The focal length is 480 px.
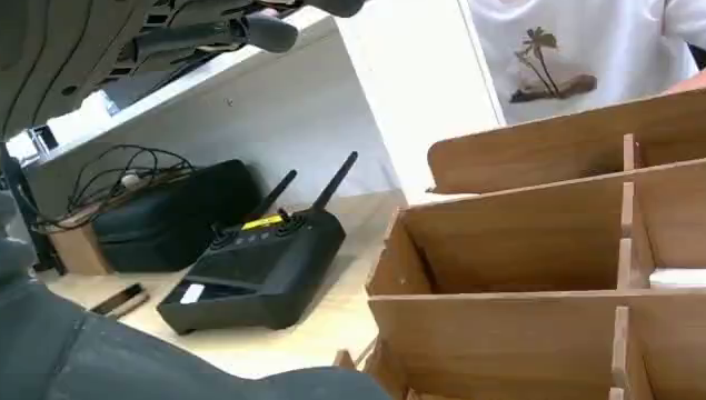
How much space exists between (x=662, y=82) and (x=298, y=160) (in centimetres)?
56.3

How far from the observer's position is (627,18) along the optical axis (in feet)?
2.214

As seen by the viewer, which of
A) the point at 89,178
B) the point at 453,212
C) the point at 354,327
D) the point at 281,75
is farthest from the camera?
the point at 89,178

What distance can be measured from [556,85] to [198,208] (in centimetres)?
60.0

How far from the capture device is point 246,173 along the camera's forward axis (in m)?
0.819

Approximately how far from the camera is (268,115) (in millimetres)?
742

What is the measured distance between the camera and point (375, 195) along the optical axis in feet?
2.300

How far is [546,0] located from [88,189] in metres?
0.953

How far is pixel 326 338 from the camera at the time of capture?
1.279 ft

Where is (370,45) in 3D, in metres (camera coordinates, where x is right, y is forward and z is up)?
(0.015, 0.405, 0.132)

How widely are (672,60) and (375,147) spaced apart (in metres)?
0.458

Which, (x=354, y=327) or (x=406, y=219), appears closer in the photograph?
(x=406, y=219)

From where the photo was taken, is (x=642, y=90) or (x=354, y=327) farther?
(x=642, y=90)

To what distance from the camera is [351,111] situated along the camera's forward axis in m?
0.658

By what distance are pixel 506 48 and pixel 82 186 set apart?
0.886 metres

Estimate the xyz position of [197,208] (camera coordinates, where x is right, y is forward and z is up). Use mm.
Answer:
(-240, 744, -12)

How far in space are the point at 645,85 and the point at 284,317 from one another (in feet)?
2.109

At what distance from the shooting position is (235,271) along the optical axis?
1.591 feet

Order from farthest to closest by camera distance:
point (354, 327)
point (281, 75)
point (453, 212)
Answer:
point (281, 75), point (354, 327), point (453, 212)

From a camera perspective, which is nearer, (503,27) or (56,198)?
(503,27)

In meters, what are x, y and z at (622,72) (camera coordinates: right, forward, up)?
(0.402, 0.714, 0.191)

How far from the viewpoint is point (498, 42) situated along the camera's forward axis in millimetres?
785

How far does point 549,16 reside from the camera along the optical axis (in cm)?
72.5
